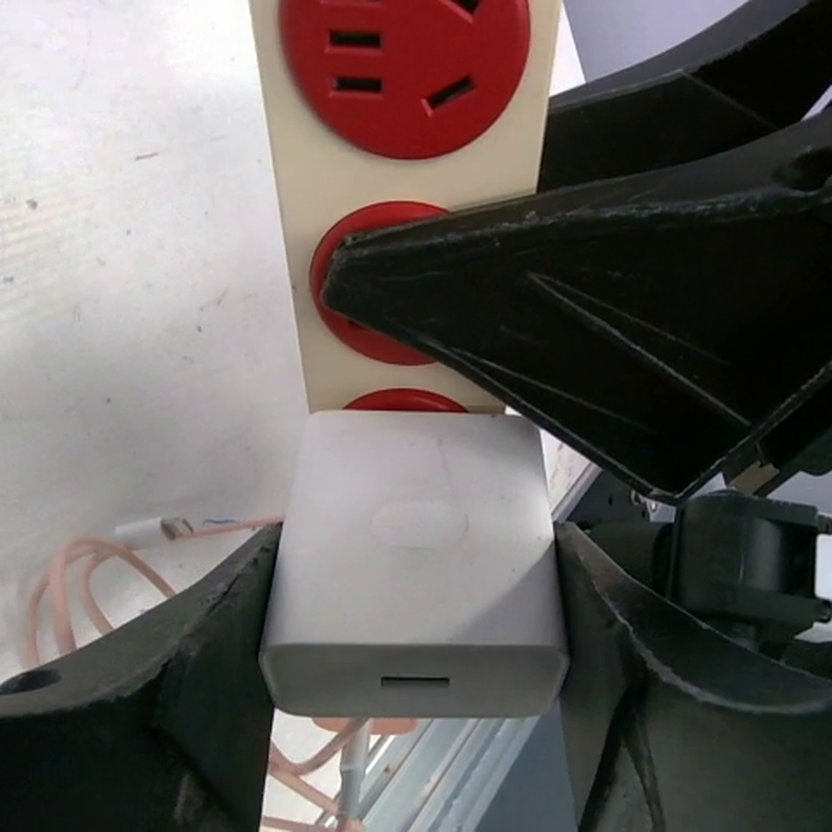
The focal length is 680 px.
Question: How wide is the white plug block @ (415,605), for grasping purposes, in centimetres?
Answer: Roughly 5.0 cm.

